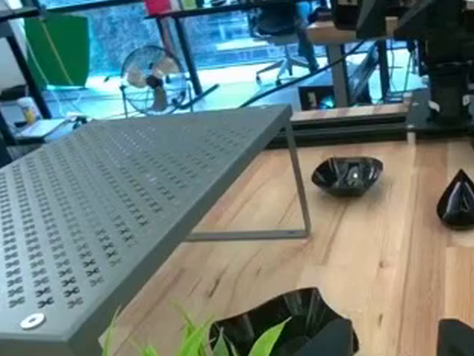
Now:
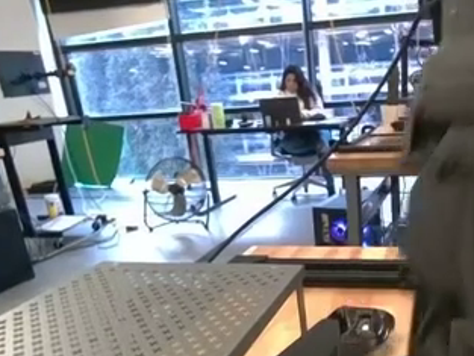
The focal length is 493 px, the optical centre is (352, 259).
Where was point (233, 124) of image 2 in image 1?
[205, 4]
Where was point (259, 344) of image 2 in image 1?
[253, 200]
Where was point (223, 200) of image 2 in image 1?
[205, 91]
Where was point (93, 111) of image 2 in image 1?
[50, 3]
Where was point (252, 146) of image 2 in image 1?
[229, 31]
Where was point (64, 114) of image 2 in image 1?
[18, 5]
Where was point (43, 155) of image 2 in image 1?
[6, 55]
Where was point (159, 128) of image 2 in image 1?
[126, 18]
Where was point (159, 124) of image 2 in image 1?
[125, 15]
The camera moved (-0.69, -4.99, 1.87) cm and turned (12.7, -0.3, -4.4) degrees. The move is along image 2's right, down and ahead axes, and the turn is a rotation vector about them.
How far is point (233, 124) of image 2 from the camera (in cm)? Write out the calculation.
Match in image 1: (205, 4)
Lens distortion: small
With the camera's turn undone = (205, 4) rotated by (-12.7, 0.3, 4.4) degrees = (234, 121)
Disparity in y = 121 - 124 = -3 px, too small to triangulate
Depth: about 419.6 cm
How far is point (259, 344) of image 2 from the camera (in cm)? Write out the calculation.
Match in image 1: (253, 200)
Lens distortion: small
With the camera's turn undone = (253, 200) rotated by (-12.7, 0.3, 4.4) degrees = (257, 302)
Disparity in y = 302 - 344 = -42 px
Pixels from centre = 302 - 259 = 43 px
Depth = (focal length * move down - pixels from centre * move ahead) / disparity = (493 * (-4.99) - 43 * 1.87) / (-42) = (-2460.07 - 80.41) / (-42) = -2540.48 / (-42) = 60.5 cm
